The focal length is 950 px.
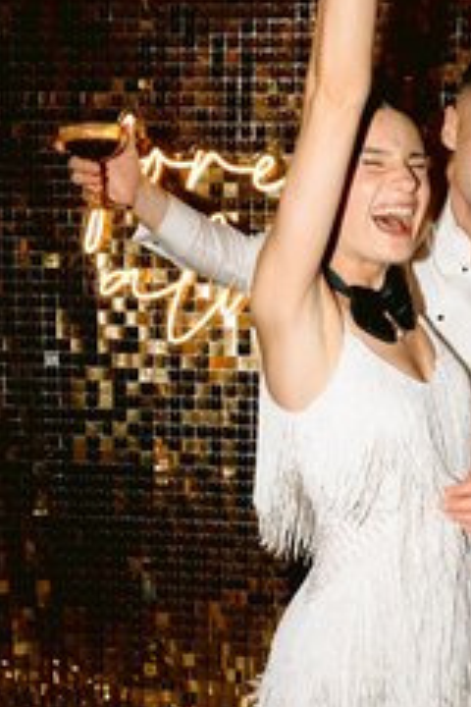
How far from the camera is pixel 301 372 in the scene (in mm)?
1538

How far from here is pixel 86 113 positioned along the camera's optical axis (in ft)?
9.98

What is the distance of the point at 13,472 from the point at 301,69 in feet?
5.07

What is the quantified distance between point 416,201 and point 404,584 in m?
0.68

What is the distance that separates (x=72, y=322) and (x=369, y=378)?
1.68 metres

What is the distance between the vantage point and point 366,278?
5.78ft

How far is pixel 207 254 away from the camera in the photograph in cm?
250

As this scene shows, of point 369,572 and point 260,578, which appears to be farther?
point 260,578

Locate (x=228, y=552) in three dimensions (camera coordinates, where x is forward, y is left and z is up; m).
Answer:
(3.03, 0.02, -0.64)

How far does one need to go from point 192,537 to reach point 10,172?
4.12 ft

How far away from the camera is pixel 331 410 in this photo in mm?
1564

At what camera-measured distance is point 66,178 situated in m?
3.07

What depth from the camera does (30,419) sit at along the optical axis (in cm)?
315

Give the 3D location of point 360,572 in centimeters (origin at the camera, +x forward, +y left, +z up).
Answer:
(166, -22, -39)

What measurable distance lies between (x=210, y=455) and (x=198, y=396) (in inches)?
7.4

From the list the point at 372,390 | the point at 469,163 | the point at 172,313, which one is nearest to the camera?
the point at 372,390

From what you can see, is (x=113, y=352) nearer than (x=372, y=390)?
No

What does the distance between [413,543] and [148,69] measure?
1869 millimetres

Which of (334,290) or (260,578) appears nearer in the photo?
(334,290)

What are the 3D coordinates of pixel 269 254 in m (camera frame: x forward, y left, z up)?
(1.45, -0.05, 0.15)

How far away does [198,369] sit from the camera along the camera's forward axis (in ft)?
9.91

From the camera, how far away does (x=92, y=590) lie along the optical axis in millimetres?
3137

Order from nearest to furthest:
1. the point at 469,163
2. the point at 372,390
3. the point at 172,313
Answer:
the point at 372,390, the point at 469,163, the point at 172,313
